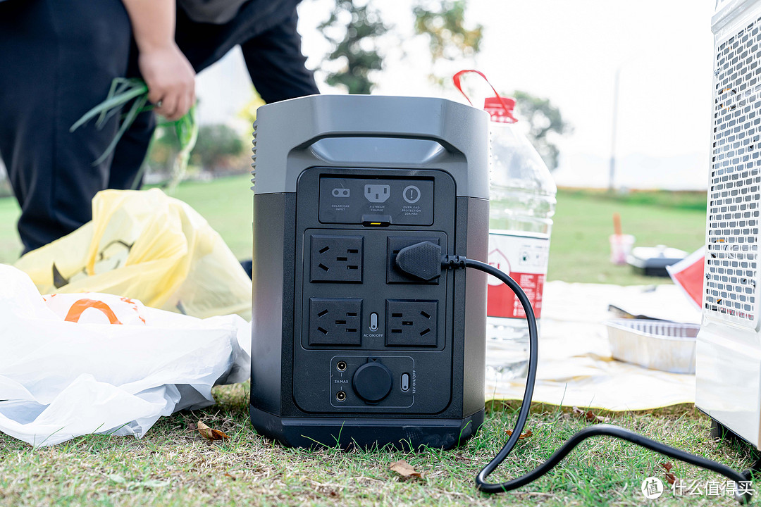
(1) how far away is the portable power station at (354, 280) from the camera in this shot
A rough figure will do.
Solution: 0.66 metres
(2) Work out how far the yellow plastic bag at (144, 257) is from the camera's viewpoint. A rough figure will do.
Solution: 0.89 metres
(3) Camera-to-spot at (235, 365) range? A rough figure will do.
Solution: 0.75 metres
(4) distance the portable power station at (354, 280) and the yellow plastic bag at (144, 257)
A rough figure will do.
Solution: 0.34 metres
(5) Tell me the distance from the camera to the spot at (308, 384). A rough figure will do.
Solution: 0.66 metres
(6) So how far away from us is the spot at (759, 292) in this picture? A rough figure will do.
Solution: 0.61 metres
